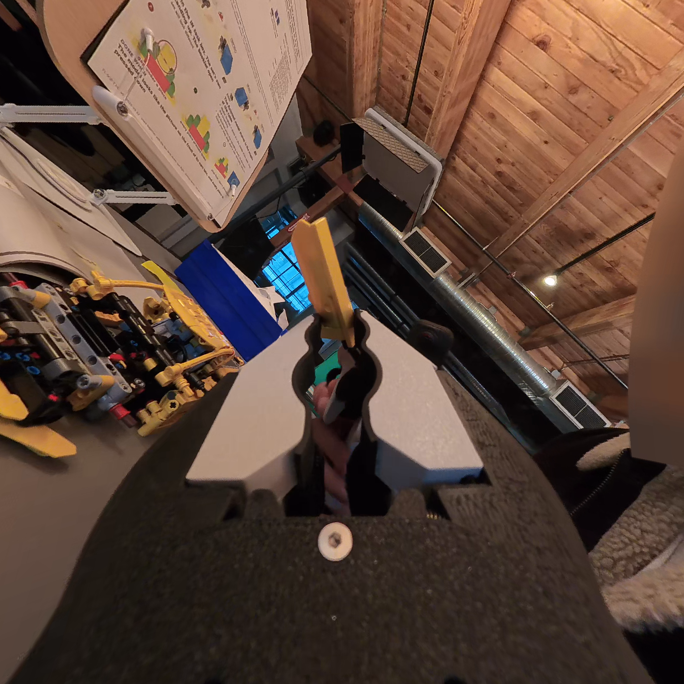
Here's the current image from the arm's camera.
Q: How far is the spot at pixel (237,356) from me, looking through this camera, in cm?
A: approximately 57.9 cm
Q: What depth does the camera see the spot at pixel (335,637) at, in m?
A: approximately 0.040 m
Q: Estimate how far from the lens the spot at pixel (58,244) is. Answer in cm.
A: approximately 21.4 cm
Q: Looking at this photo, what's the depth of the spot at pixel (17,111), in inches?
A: approximately 13.3 in
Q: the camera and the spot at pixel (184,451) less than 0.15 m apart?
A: yes
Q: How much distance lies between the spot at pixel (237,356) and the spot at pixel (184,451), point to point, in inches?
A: approximately 21.2 in
